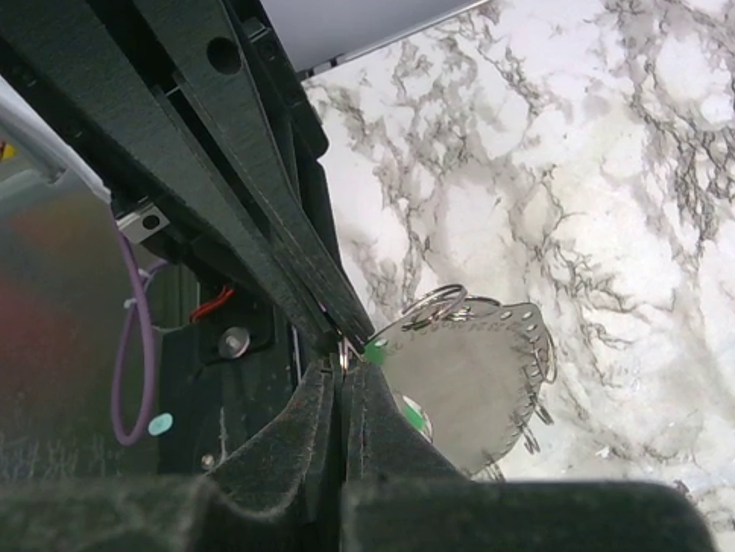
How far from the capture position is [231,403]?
1.591ft

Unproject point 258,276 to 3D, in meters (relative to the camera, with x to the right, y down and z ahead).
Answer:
(-0.028, 0.000, 0.154)

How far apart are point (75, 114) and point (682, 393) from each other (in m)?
0.364

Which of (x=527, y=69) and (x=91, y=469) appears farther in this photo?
(x=527, y=69)

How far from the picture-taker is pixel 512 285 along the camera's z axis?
45.1 centimetres

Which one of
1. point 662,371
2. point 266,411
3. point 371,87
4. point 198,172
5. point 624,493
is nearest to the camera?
point 624,493

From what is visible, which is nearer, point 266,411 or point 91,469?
point 266,411

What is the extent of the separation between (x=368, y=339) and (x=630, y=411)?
276mm

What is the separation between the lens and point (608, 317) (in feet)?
1.347

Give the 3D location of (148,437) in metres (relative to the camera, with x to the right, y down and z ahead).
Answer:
(-0.185, 0.136, 0.499)

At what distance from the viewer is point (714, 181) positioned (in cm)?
43.4

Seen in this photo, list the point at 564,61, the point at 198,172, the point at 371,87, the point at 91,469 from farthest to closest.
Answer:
1. the point at 371,87
2. the point at 564,61
3. the point at 91,469
4. the point at 198,172

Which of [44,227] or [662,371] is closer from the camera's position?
[662,371]

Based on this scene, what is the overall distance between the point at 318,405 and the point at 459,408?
0.307ft

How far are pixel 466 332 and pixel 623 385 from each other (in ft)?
0.806

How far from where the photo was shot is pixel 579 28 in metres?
0.568

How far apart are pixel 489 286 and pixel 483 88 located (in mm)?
219

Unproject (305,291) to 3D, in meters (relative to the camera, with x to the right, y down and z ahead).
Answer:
(-0.016, 0.004, 0.155)

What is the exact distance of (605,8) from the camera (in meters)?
0.569

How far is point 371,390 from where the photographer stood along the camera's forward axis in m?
0.116

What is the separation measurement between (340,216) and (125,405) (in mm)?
255

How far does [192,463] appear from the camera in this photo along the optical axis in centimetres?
46.9

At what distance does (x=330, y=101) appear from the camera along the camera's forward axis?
0.646 metres
